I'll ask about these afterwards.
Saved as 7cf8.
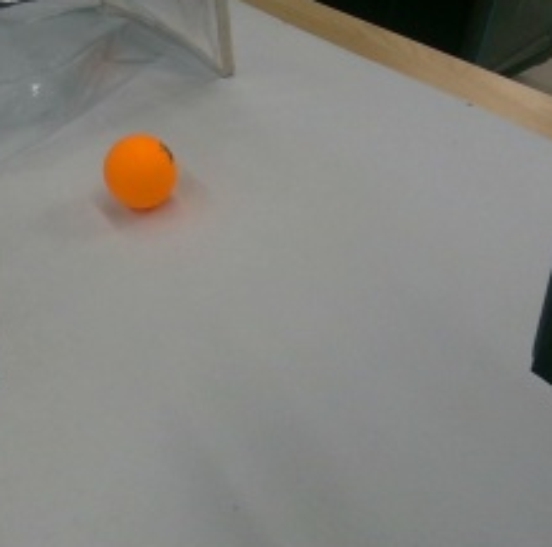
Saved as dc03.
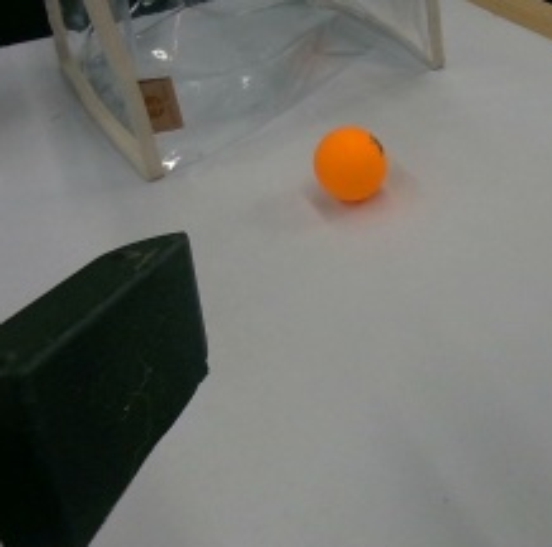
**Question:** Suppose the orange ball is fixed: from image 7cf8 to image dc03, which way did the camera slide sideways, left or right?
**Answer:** left

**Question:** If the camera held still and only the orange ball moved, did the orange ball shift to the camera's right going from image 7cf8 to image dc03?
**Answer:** yes

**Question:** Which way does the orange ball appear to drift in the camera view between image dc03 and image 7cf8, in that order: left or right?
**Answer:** left

